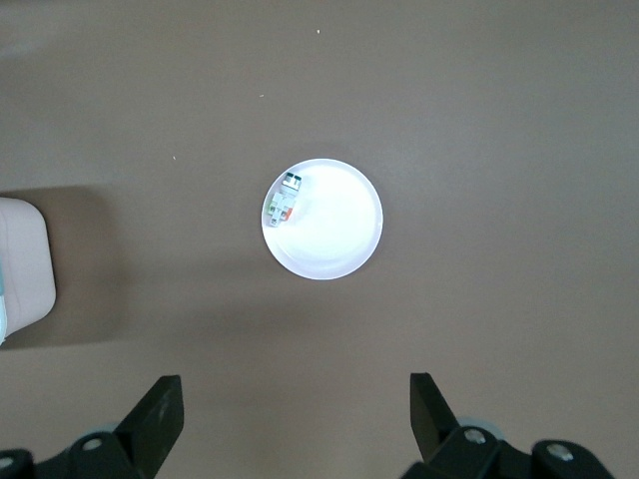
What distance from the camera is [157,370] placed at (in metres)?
0.635

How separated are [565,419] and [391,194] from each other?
463mm

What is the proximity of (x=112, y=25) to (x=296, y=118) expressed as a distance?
12.50 inches

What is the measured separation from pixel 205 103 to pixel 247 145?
9.1cm

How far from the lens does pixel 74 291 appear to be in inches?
24.73

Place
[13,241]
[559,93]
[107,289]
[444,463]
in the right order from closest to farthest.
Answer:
[444,463] < [13,241] < [559,93] < [107,289]

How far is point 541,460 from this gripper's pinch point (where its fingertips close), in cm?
9.6

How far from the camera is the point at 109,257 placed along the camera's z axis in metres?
0.621

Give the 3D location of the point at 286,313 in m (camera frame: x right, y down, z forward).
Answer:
(-0.057, 0.117, 0.621)

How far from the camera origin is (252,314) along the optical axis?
2.043ft

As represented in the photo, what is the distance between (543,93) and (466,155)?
14.6 cm

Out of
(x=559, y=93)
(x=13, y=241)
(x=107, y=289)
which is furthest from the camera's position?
(x=107, y=289)

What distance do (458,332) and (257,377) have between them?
334 mm

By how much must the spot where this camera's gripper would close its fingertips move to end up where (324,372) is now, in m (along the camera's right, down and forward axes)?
(0.016, 0.154, 0.463)

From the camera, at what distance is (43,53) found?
597mm

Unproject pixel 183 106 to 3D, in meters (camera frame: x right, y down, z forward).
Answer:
(-0.215, -0.209, 0.597)

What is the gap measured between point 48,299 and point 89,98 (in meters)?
0.323

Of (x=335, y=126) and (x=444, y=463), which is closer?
(x=444, y=463)

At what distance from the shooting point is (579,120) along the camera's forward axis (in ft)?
1.904

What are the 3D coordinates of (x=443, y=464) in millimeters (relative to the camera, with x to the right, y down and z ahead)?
(29, 54, 92)

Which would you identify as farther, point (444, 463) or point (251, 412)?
point (251, 412)

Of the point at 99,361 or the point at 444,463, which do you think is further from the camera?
the point at 99,361

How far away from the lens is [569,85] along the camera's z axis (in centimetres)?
57.7

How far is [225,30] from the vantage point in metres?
0.585

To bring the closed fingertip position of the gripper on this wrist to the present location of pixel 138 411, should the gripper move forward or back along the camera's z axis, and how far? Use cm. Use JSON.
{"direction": "back", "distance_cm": 4.3}

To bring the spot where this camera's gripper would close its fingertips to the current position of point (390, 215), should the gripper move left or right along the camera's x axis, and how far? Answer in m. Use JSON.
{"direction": "right", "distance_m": 0.118}

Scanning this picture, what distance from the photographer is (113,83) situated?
59.7 centimetres
